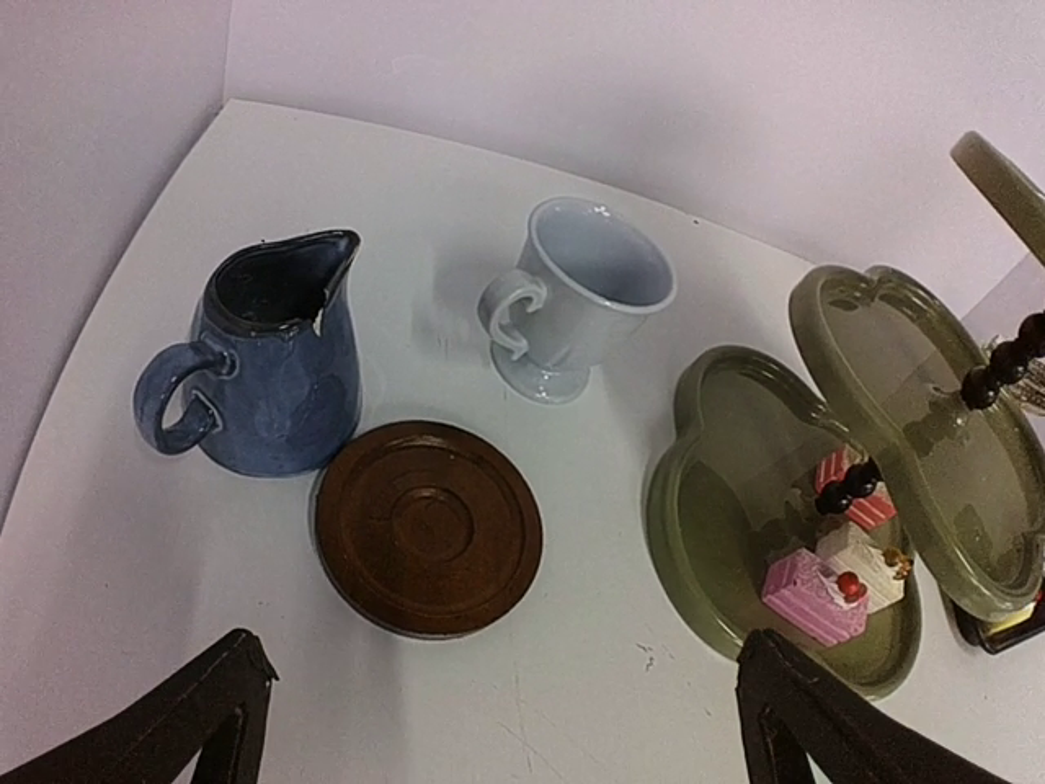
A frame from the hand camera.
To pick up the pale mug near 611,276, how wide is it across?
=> Roughly 2.7 inches.
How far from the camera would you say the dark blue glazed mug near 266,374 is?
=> Roughly 8.1 inches.
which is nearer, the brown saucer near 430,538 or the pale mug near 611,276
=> The brown saucer.
